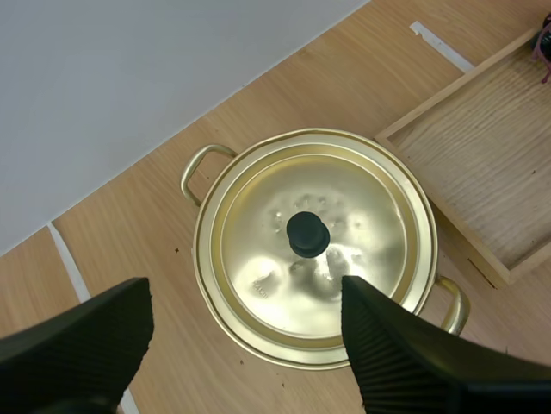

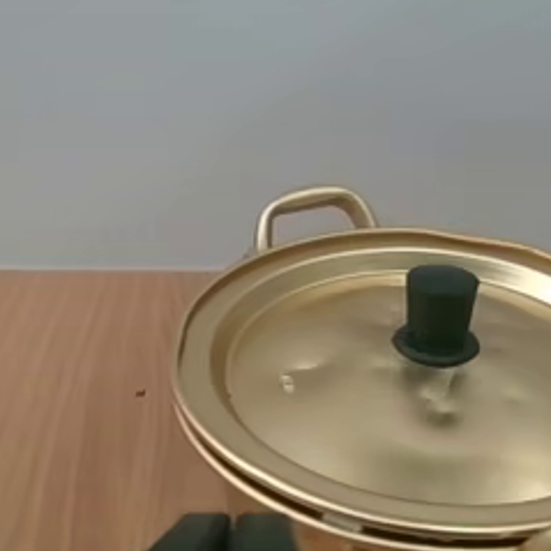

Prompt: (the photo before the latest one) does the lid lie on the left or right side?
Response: right

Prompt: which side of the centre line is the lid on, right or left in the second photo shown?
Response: right

